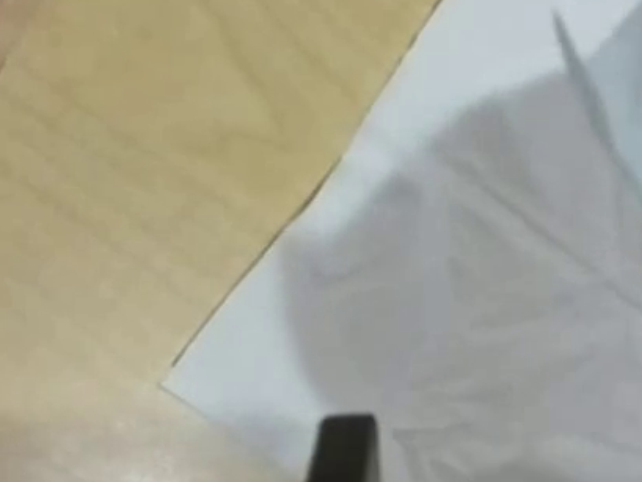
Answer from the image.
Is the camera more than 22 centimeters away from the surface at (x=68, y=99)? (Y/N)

Y

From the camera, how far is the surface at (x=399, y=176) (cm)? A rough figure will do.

32

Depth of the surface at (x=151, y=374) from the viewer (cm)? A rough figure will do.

34

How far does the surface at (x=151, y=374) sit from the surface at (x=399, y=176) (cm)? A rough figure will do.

9

